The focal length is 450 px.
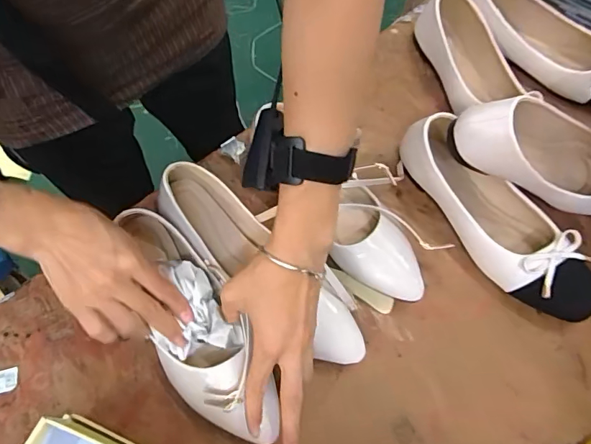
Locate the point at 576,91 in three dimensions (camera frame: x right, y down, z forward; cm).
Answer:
(35.6, -16.6, 59.6)

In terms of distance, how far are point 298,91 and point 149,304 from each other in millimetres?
216

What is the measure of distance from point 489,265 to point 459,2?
34.9cm

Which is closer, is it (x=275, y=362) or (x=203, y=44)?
(x=275, y=362)

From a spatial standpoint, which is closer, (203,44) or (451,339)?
(451,339)

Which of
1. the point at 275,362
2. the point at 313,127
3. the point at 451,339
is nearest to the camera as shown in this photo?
the point at 313,127

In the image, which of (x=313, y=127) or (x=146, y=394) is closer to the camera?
(x=313, y=127)

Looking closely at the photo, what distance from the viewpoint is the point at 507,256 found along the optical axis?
1.514ft

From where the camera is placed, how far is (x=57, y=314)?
0.438 metres

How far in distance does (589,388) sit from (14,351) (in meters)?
0.554

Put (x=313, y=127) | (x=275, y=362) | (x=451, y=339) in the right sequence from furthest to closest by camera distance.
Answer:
(x=451, y=339) > (x=275, y=362) > (x=313, y=127)

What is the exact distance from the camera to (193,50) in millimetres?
567

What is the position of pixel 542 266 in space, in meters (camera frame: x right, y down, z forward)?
(0.239, 0.043, 0.456)

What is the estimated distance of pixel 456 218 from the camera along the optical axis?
495mm

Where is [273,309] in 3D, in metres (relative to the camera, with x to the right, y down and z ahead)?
(-0.018, 0.069, 0.353)

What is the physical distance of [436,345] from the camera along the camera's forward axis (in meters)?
0.459

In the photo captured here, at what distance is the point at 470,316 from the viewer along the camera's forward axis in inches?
18.76

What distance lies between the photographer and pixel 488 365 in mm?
452

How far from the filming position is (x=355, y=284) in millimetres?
475

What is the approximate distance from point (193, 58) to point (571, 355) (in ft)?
1.795

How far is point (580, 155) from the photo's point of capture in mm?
536

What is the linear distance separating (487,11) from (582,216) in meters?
0.283

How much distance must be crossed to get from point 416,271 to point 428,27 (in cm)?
33.5
